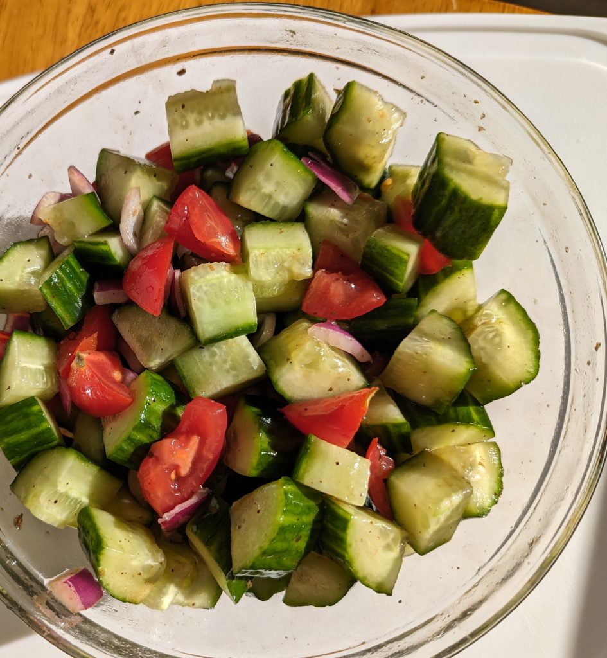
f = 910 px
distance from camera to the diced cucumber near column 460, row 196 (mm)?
~270 mm
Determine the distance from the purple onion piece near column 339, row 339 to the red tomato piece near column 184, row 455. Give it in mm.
~60 mm
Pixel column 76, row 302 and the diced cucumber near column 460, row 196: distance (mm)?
~124 mm
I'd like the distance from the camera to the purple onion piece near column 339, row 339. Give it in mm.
~287 mm
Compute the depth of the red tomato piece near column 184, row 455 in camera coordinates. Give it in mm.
~274 mm
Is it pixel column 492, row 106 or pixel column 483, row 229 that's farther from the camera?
Pixel column 492, row 106
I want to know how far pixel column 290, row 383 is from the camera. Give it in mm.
~280 mm
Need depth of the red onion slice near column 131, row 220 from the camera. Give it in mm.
~292 mm
